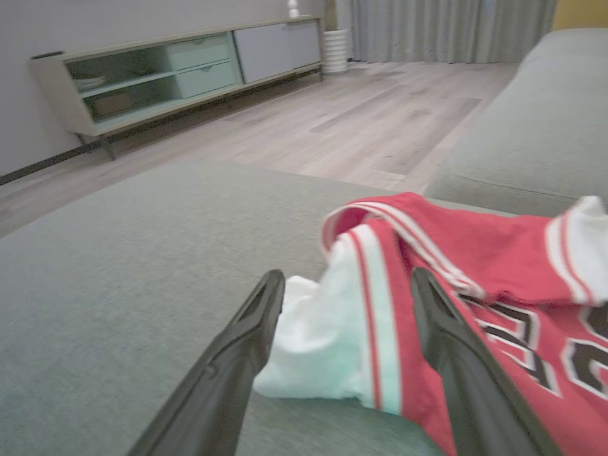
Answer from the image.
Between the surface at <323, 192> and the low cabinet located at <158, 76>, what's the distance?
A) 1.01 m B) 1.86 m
B
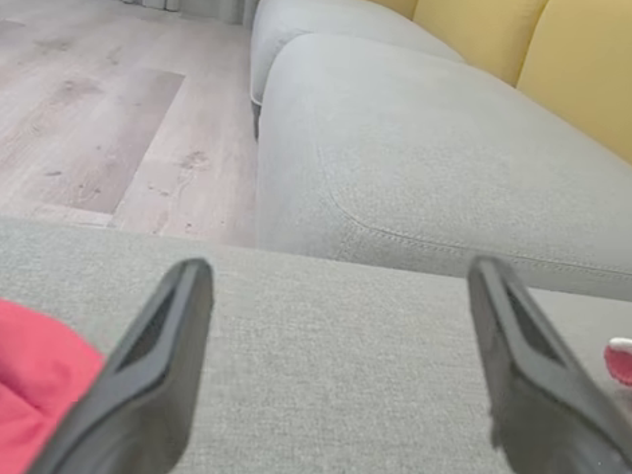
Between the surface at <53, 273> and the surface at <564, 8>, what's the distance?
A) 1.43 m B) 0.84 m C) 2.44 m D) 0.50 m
A
